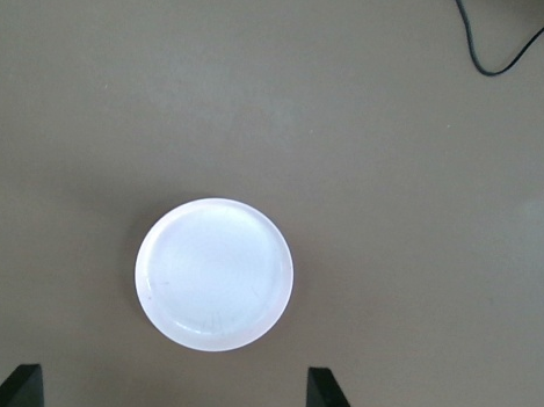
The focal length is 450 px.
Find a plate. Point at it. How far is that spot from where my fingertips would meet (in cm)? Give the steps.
Where the fingertips would meet: pixel (179, 378), depth ≈ 16.4 cm
Plate: pixel (212, 270), depth ≈ 53.4 cm
Forward = object depth − fingertip depth = 53.4 − 16.4 = 37.0 cm
Right of the fingertips ≈ 1.5 cm
Down from the fingertips ≈ 0.6 cm
Total distance = √(forward² + right² + down²) = √(37.0² + 1.5² + 0.6²) = 37.0 cm
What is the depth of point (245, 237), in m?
0.525
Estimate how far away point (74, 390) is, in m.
0.562
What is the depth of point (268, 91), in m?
0.510
